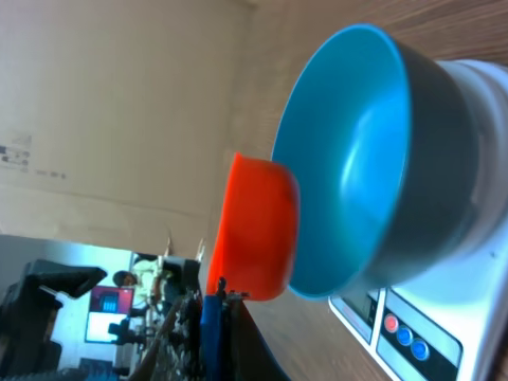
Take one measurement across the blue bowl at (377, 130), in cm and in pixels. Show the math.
Physical size ~ 14.2 cm
Edge pixels: (357, 24), (393, 282)
Size in the image = sqrt((393 - 357)**2 + (282 - 24)**2) = 260 px
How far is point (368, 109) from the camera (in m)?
0.259
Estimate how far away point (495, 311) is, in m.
0.178
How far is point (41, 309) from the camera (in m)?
0.353
